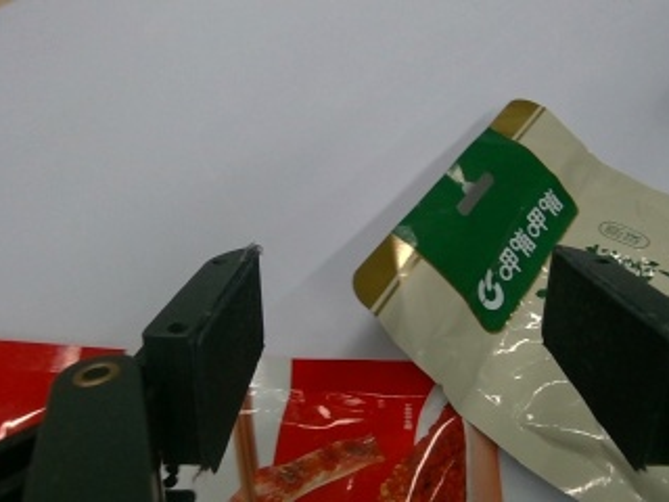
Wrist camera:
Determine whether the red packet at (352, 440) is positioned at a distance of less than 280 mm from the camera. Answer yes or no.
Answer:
yes
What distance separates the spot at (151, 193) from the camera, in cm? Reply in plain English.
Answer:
The spot at (151, 193) lies at roughly 19.5 cm from the camera.
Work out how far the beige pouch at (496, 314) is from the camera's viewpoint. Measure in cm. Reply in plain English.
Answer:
In camera coordinates, the beige pouch at (496, 314) has a depth of 14.6 cm.
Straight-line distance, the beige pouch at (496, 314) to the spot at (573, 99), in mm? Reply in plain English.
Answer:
Measured in 3D, the distance from the beige pouch at (496, 314) to the spot at (573, 99) is 125 mm.
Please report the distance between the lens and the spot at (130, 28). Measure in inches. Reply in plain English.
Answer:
The depth of the spot at (130, 28) is 10.1 in.
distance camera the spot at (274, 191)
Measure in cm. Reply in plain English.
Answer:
Along the camera's viewing axis, the spot at (274, 191) is 19.1 cm out.
